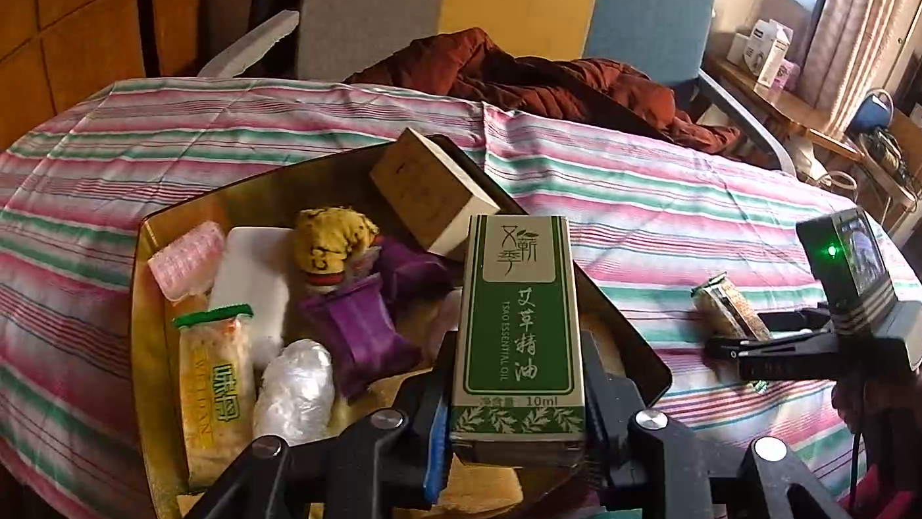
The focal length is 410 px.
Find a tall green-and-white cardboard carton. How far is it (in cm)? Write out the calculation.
Pixel: (518, 325)
Edge pixels: (459, 332), (579, 336)
Size in the image = sqrt((579 - 459)^2 + (336 - 332)^2) = 120 px
Physical size: about 3.1 cm
Depth = focal length * physical size / size in the image = 410 * 3.1 / 120 = 10.6 cm
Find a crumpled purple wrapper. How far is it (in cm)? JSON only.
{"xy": [365, 332], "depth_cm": 21.4}
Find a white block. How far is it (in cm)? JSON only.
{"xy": [253, 282], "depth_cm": 21.8}
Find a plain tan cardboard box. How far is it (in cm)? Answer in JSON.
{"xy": [431, 197], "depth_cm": 27.6}
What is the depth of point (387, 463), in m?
0.067
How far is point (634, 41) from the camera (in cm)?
97.4
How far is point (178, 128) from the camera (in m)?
0.367
